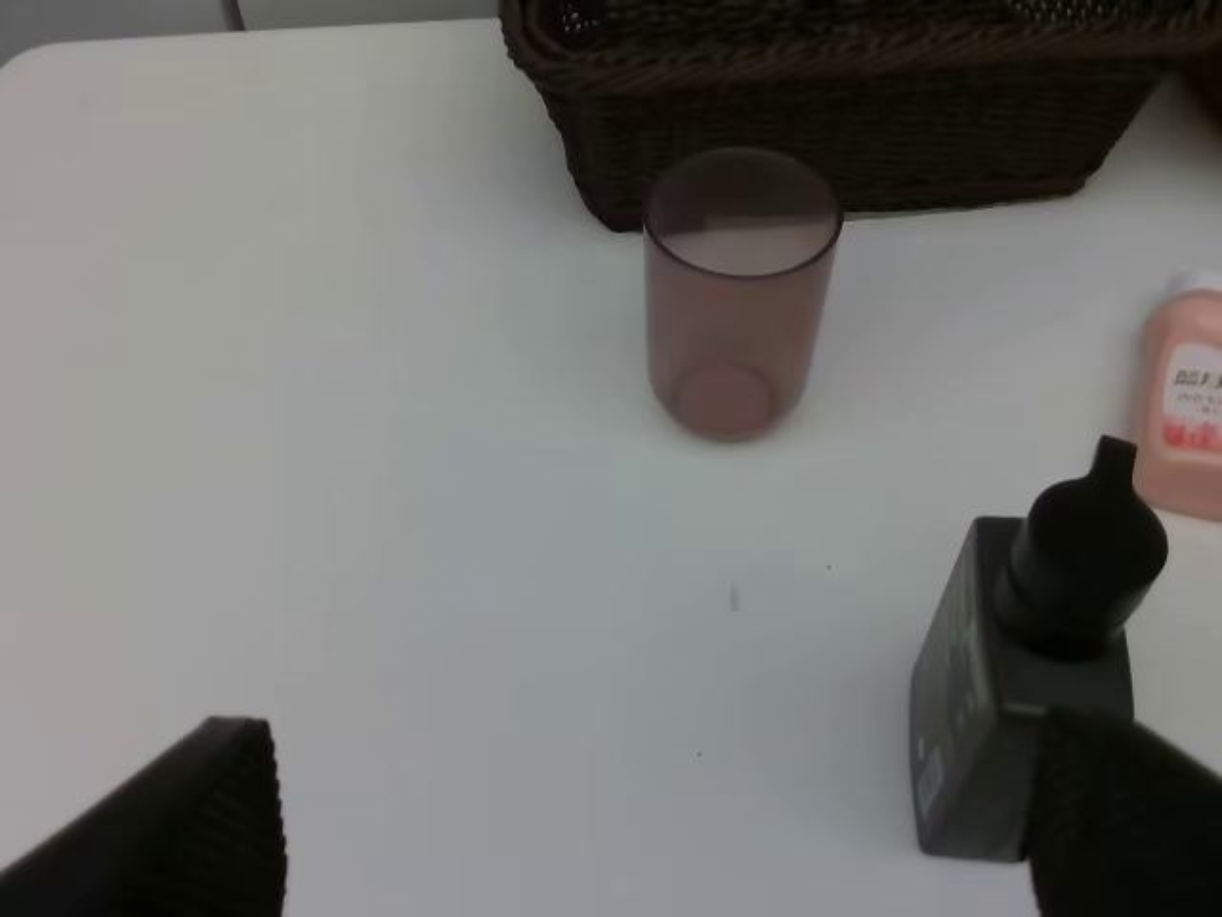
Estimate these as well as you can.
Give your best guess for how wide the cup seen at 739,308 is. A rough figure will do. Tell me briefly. Looks like 61 mm.
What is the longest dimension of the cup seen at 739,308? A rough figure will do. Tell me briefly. Roughly 106 mm.
